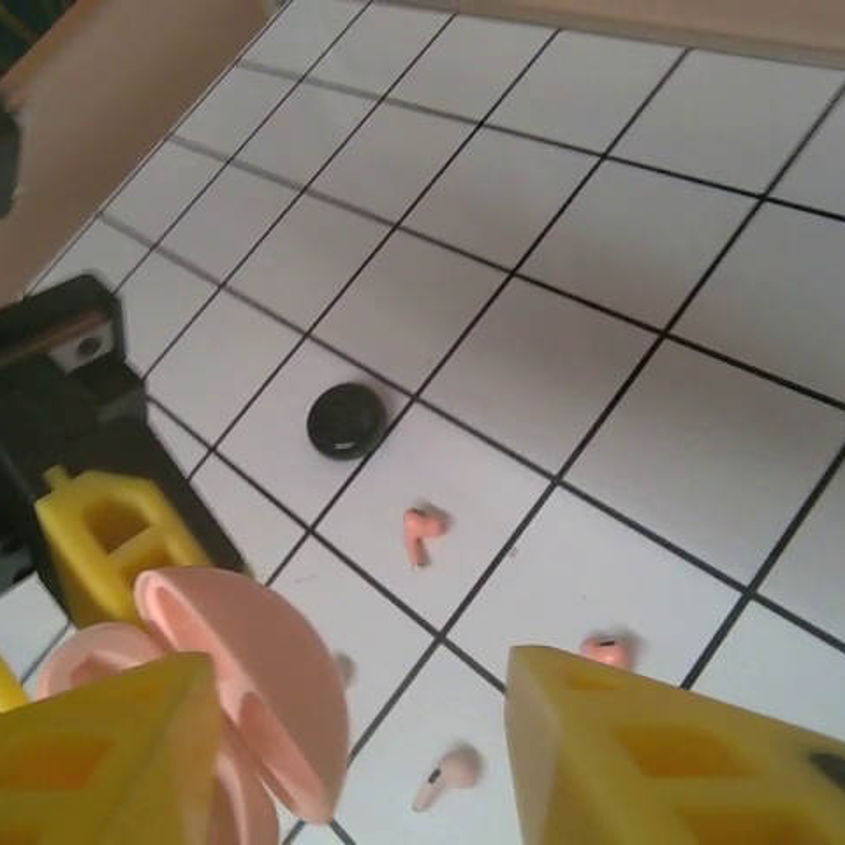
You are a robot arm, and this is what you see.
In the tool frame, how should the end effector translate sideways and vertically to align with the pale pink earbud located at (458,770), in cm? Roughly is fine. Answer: 5 cm right; 21 cm down
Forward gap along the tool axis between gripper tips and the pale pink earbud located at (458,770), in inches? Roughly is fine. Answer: 6 in
